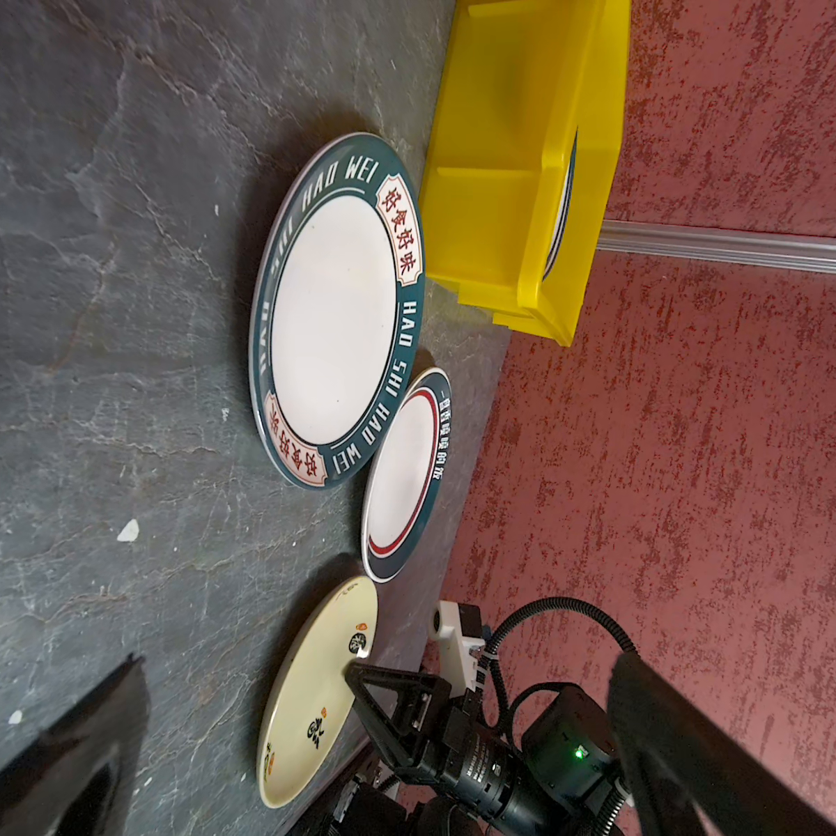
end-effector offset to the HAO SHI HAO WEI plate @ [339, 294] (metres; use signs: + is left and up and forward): (0.019, 0.025, 0.208)
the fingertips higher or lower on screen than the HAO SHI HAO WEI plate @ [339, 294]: lower
